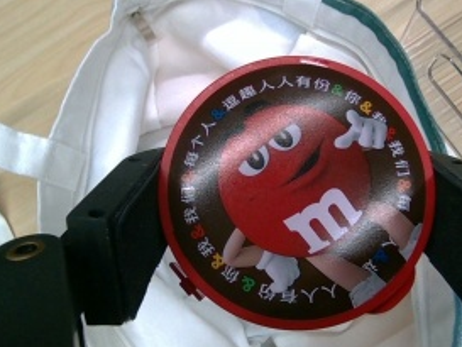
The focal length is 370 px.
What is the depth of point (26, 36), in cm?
33.3
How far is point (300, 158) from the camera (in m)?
0.075
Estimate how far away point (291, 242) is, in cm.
7.5
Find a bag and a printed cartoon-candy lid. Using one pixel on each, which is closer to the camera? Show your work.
Bag: at (200, 22), depth ≈ 27.1 cm
Printed cartoon-candy lid: at (298, 181), depth ≈ 7.5 cm
Compare the depths: 7.5 < 27.1
Closer: printed cartoon-candy lid
